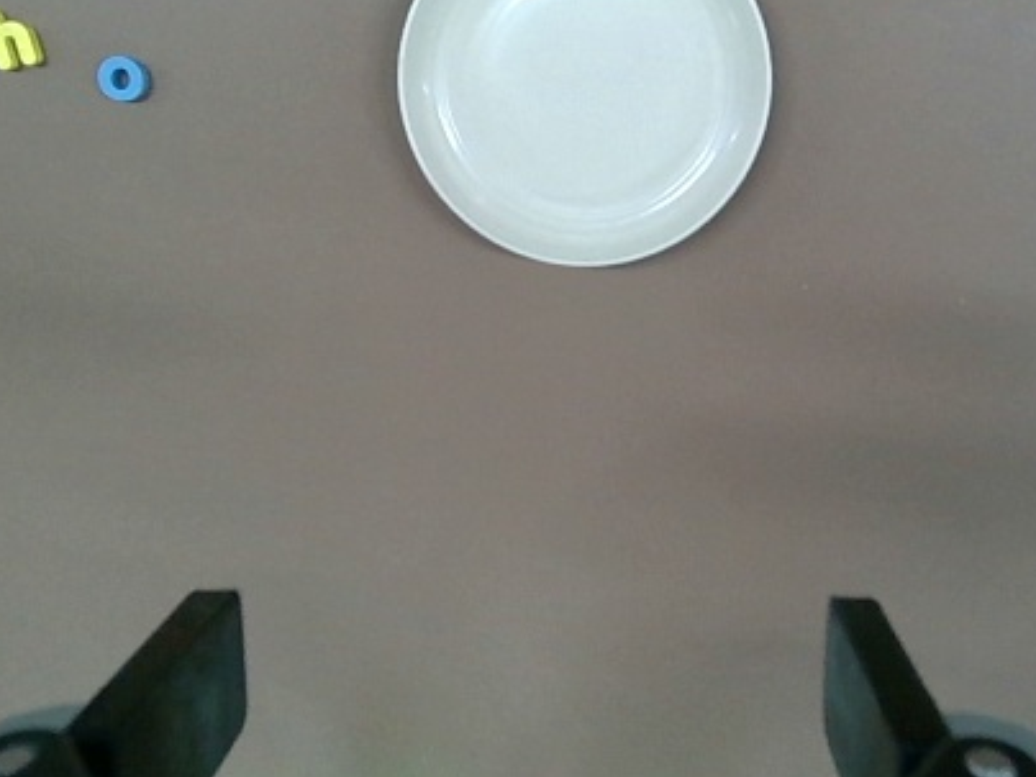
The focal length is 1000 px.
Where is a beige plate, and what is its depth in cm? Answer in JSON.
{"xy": [585, 78], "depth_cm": 54.7}
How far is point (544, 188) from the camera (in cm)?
56.1
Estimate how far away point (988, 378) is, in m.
0.591
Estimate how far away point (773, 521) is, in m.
0.613
